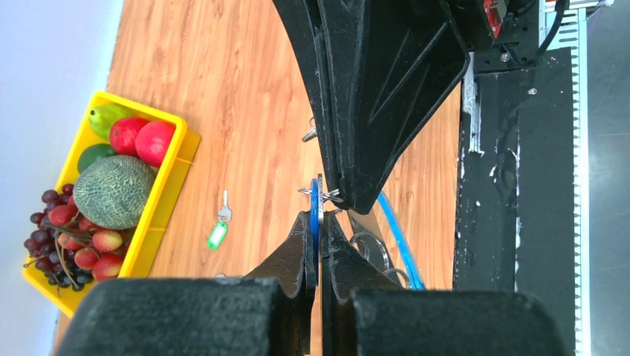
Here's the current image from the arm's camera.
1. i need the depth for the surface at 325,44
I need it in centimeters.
That's 11.4 cm.
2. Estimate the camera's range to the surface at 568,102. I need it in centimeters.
It's 36.5 cm away.
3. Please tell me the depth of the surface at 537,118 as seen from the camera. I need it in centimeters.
Depth: 37.4 cm.
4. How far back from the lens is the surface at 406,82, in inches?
That's 5.0 in.
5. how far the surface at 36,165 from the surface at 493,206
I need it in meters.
Close to 0.774 m.
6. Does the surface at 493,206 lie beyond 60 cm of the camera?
no
